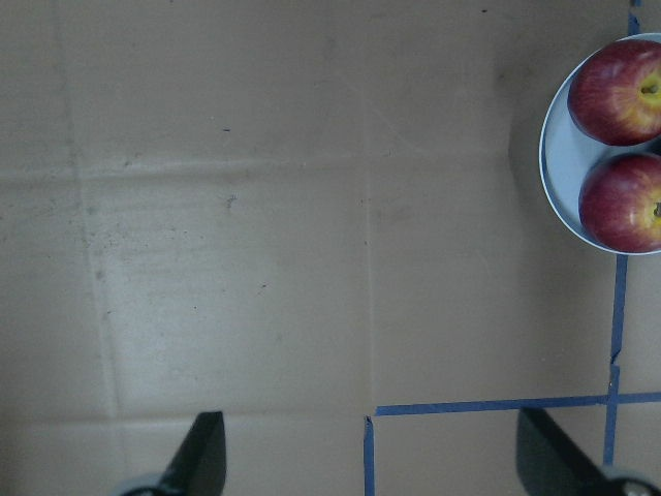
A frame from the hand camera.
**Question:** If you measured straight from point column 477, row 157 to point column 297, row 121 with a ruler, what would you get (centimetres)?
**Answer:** 15.9

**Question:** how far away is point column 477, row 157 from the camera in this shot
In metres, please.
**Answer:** 0.417

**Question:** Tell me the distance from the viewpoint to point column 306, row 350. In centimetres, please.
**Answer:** 44.8

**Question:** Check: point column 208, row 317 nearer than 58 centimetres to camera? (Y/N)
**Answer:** Y

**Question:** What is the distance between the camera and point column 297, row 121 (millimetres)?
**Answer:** 410

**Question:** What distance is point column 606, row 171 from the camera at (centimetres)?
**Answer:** 37.8

